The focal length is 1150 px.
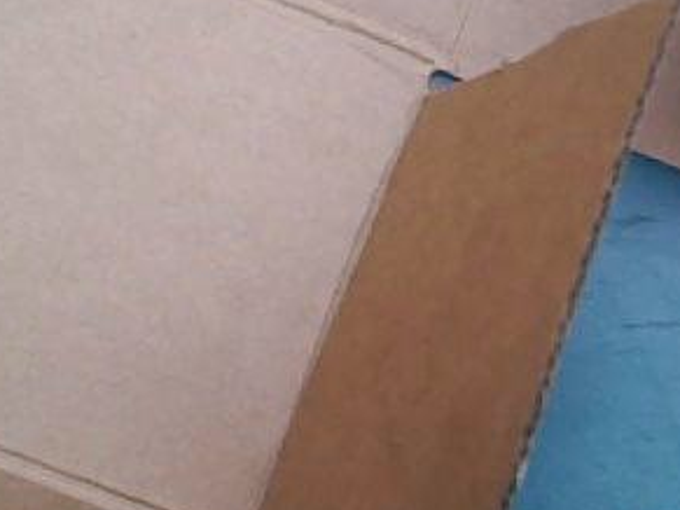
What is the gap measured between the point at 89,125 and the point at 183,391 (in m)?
0.057

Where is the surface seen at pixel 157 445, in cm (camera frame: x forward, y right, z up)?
(23.4, -3.7, -3.9)

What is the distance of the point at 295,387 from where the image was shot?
9.18 inches

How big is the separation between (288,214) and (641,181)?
7.1cm

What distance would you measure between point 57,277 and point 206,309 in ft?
0.101

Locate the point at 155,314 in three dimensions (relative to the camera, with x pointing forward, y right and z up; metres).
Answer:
(0.234, -0.037, -0.012)

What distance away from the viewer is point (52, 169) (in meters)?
0.234

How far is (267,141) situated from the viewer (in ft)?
0.764

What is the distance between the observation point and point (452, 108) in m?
0.212

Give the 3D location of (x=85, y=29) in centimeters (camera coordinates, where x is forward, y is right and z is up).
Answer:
(23.4, -5.1, 4.5)

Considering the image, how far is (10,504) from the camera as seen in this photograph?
23.5 cm

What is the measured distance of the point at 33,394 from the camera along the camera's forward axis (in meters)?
0.235

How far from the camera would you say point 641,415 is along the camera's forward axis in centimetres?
23.1

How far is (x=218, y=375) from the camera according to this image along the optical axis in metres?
0.234

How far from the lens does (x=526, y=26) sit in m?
0.232

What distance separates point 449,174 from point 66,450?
3.87 inches

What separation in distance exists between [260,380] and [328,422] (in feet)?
0.094

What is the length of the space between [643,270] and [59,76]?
4.85 inches
